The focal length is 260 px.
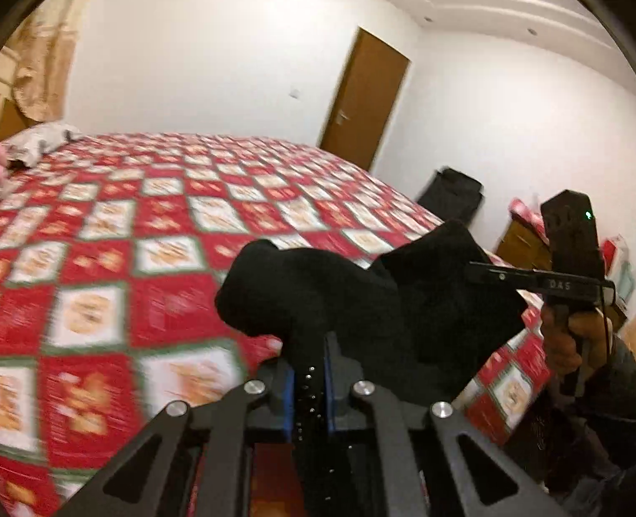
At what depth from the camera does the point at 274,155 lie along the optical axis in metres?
1.06

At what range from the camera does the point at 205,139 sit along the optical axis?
106.3 centimetres

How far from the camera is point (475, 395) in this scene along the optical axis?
0.773 feet

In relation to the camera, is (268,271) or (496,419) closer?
(268,271)

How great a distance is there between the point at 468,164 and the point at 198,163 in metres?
2.52

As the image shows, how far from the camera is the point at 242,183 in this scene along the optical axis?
61.2 centimetres

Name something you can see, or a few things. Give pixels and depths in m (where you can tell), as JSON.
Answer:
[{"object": "black pants", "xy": [359, 298]}, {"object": "black suitcase", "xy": [451, 196], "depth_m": 2.233}, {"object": "wooden dresser", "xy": [522, 244], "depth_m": 1.354}, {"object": "brown door", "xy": [363, 97], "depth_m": 2.465}]

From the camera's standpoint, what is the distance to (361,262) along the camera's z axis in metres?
0.43

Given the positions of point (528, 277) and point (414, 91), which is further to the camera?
point (414, 91)

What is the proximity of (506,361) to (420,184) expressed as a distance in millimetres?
2723

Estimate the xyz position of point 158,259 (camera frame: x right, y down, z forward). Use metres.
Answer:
(-0.191, -0.002, 0.266)

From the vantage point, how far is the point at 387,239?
53.9 centimetres

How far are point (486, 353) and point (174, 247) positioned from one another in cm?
37.7

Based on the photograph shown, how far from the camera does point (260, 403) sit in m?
0.07

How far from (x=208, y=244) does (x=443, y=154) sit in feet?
9.15

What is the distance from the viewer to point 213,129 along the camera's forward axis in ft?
6.38

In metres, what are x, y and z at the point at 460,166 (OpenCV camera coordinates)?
(1.475, -0.973, 2.242)

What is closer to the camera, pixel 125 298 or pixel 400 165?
pixel 125 298
